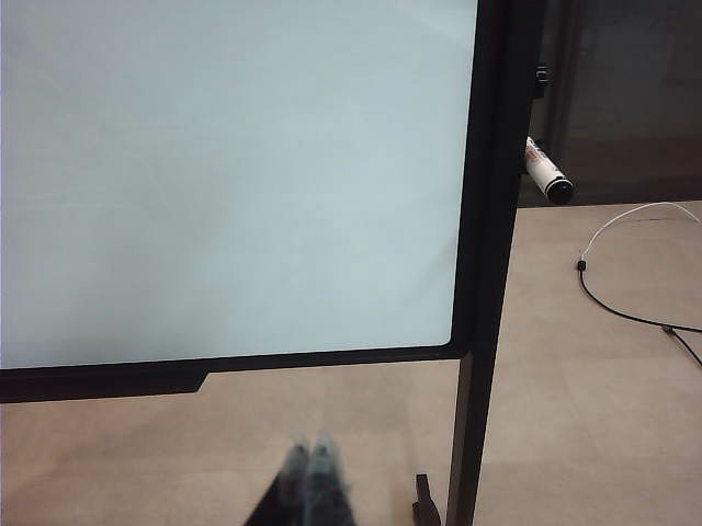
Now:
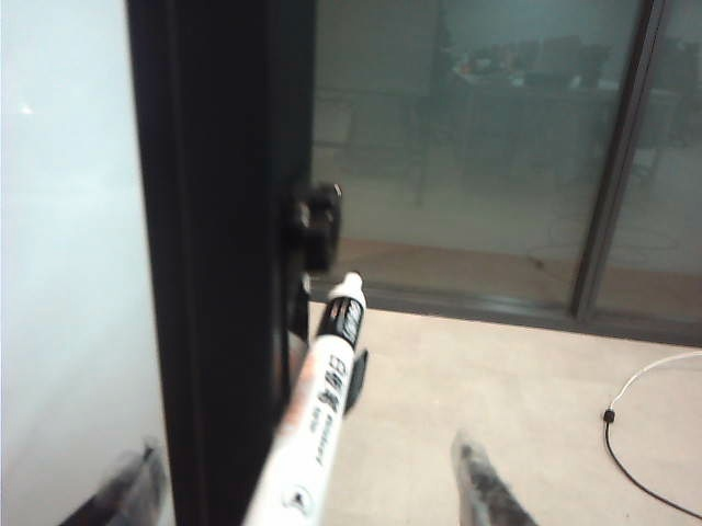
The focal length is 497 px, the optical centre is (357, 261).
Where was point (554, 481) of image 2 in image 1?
[546, 319]
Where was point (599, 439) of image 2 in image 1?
[576, 284]
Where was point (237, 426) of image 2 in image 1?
[511, 162]
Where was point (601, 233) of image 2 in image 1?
[558, 113]
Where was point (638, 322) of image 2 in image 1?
[596, 187]
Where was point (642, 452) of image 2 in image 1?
[611, 287]
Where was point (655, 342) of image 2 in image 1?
[611, 202]
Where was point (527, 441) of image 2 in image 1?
[519, 295]
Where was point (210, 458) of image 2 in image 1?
[496, 180]
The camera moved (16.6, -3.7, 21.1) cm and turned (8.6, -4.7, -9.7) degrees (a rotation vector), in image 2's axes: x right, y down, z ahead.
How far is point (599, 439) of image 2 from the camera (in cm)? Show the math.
Match in image 1: (576, 284)
Lens distortion: small
Without the rotation = (576, 284) rotated by (-8.6, 4.7, 9.7) degrees = (619, 405)
Shift in y = 405 - 439 = -34 px
Pixels from centre = 405 - 261 = 144 px
Depth = (focal length · move down - pixels from centre · move ahead) / shift = (497 · (-3.7) - 144 · 21.1) / (-34) = (-1838.9 - 3038.4) / (-34) = -4877.3 / (-34) = 143.5 cm
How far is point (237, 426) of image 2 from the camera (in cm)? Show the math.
Match in image 1: (511, 162)
Lens distortion: small
Without the rotation = (511, 162) rotated by (-8.6, 4.7, 9.7) degrees = (563, 267)
Shift in x = 563 - 237 = 326 px
Pixels from centre = 563 - 357 = 206 px
Depth = (focal length · move right - pixels from centre · move ahead) / shift = (497 · 16.6 - 206 · 21.1) / 326 = (8250.2 - 4346.6) / 326 = 3903.6 / 326 = 12.0 cm
